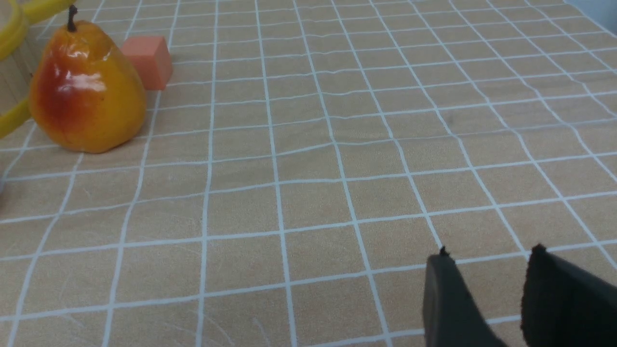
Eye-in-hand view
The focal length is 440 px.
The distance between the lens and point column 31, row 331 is 229 millimetres.
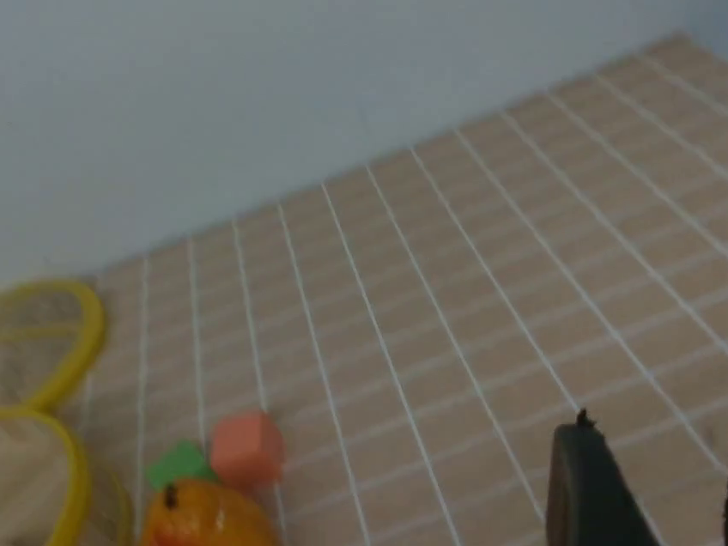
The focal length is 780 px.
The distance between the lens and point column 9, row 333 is 681 millimetres.
